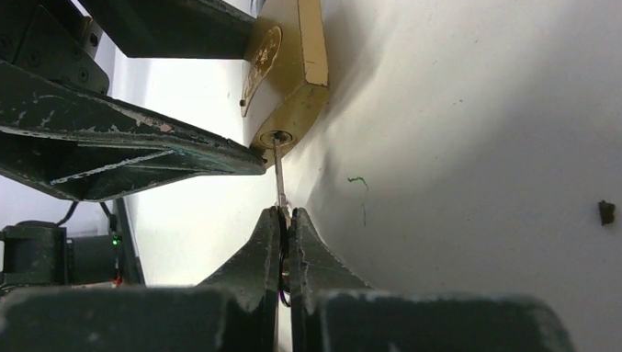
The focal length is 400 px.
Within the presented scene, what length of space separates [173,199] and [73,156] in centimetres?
20.1

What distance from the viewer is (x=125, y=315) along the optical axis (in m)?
0.032

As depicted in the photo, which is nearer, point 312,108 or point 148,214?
point 312,108

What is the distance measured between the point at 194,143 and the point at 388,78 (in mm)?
68

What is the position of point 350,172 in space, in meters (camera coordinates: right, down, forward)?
(0.014, -0.001, 0.141)

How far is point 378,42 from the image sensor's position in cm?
12.9

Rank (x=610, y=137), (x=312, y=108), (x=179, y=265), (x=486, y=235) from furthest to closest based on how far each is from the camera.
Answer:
(x=179, y=265)
(x=312, y=108)
(x=486, y=235)
(x=610, y=137)

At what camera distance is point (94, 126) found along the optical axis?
0.115 meters

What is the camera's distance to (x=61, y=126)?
109 mm

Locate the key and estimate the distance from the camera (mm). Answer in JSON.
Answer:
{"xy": [278, 178], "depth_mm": 147}

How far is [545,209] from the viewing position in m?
0.087

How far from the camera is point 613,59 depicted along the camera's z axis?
0.077 meters

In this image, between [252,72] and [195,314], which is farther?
[252,72]

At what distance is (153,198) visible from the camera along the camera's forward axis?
0.403m

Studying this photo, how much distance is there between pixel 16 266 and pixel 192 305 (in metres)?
0.505

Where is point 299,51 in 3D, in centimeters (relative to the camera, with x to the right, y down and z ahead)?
(-0.4, -3.8, 12.2)

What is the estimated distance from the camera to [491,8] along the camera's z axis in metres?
0.097
